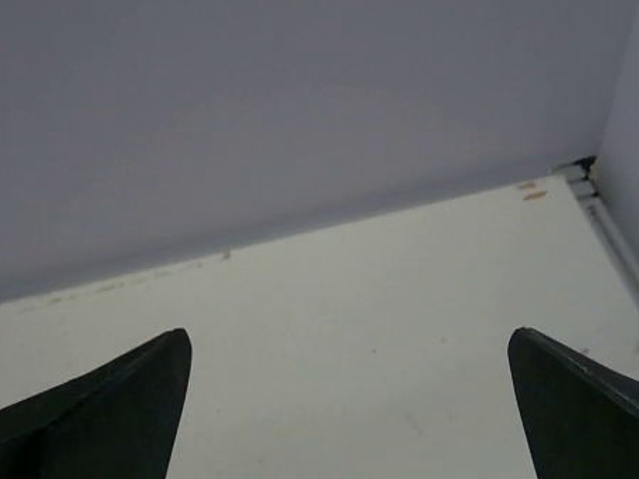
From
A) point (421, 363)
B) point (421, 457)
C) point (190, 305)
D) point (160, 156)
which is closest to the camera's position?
point (421, 457)

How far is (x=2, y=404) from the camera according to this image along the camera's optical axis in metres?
0.655

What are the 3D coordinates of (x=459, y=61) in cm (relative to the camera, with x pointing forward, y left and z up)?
(59.0, -15.0, 18.9)

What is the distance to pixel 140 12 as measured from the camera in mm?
512

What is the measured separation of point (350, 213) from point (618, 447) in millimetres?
655

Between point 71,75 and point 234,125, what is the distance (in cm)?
16.4

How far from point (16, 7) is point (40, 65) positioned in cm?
5.6

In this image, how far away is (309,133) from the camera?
2.097 feet

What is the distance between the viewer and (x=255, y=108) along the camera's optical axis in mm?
605

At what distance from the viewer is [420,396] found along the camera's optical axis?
0.564 metres

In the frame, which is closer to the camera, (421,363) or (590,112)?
(421,363)

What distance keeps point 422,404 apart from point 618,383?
18.90 inches

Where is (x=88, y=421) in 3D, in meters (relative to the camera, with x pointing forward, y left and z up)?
(0.093, 0.038, -0.030)

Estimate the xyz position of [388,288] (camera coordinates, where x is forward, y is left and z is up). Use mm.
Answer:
(653, -82, -58)

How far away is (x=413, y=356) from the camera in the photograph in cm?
59.3

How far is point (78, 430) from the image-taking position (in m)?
0.090

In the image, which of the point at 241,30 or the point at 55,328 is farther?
the point at 55,328

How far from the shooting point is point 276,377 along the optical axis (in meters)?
0.608

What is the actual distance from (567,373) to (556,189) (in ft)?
2.129

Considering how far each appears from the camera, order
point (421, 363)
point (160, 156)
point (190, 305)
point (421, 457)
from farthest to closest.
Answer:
point (190, 305), point (160, 156), point (421, 363), point (421, 457)

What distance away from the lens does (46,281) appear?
0.768 m

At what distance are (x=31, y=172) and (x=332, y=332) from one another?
14.84 inches

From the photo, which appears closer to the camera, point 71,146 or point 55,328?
point 71,146
